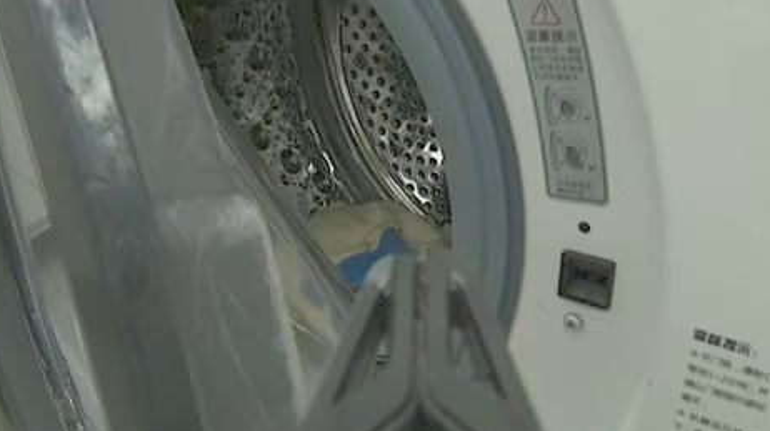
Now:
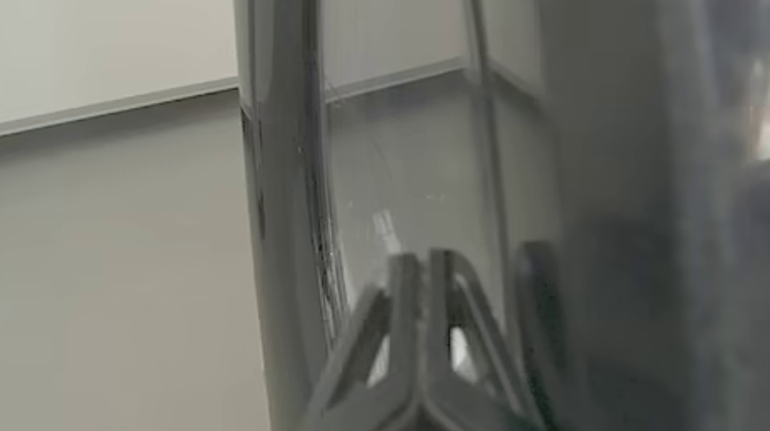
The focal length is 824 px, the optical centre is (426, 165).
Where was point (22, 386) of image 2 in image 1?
out of view
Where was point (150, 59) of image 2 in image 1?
out of view
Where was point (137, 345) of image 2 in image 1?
out of view
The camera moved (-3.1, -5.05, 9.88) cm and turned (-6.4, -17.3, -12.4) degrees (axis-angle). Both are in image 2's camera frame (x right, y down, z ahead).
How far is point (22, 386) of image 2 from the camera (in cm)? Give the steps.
In image 1: out of view, so can't triangulate
Estimated depth ≈ 84.3 cm
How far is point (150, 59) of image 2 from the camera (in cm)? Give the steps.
In image 1: out of view, so can't triangulate
Estimated depth ≈ 129.0 cm
